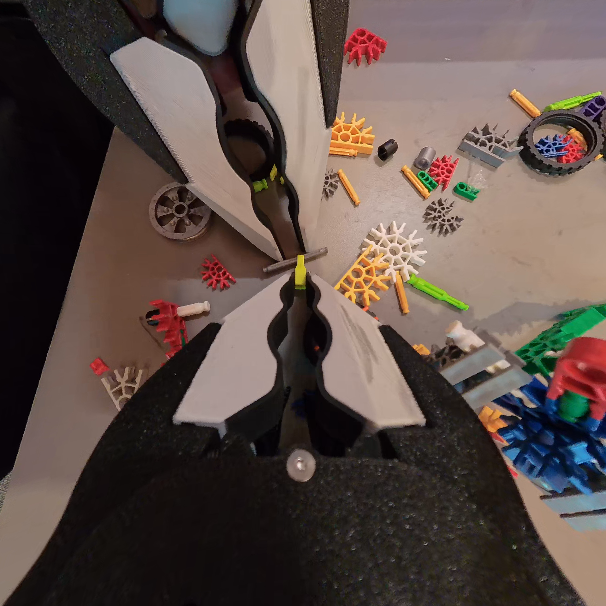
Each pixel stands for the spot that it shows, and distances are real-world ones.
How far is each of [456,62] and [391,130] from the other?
72 mm

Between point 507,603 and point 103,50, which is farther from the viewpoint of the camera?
point 103,50

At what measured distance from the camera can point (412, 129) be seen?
0.561 ft

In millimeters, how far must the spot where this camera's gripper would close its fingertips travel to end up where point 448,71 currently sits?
180

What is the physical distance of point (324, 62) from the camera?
0.302 ft

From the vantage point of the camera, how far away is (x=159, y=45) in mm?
80

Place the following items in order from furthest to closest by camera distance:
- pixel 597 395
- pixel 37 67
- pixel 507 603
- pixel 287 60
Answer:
pixel 37 67 > pixel 287 60 > pixel 597 395 > pixel 507 603

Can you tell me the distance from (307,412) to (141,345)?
104mm

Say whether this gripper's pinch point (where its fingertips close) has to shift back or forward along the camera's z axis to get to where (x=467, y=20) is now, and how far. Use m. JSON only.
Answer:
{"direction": "forward", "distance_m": 0.031}

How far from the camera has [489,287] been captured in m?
0.15

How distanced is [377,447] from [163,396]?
0.185ft

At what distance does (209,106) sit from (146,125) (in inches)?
0.93

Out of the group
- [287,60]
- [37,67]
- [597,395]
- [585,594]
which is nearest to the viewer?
[597,395]

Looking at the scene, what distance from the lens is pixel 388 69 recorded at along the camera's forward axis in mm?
178

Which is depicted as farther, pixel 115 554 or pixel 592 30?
pixel 592 30

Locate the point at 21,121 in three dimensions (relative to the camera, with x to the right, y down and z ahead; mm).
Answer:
(-161, -104, 145)

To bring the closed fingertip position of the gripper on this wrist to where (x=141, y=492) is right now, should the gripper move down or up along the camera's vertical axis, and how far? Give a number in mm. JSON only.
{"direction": "down", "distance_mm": 50}

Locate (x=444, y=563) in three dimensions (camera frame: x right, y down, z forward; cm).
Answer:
(2.2, 4.1, 4.0)

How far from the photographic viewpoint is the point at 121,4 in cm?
7.5

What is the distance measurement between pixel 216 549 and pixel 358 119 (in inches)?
8.54

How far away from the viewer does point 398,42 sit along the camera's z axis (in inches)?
7.15

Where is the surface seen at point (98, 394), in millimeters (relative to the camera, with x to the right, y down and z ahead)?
(-116, 52, 144)

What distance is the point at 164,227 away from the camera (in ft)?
0.51

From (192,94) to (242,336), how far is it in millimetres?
86

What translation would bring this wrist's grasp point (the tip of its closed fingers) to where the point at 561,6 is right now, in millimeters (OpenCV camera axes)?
(188, -201, 32)

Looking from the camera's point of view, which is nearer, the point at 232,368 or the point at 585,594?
the point at 232,368

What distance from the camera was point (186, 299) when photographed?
154mm
